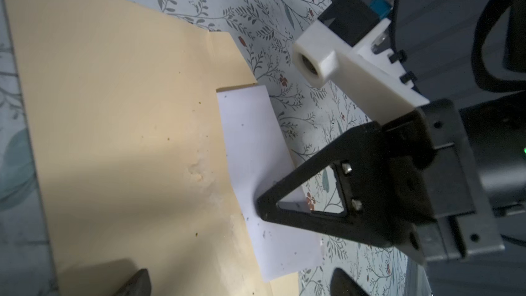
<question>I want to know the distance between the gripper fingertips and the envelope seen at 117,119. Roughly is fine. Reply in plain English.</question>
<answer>Around 9 cm, I'd say.</answer>
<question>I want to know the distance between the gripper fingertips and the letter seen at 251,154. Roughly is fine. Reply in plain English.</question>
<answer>Around 9 cm, I'd say.</answer>
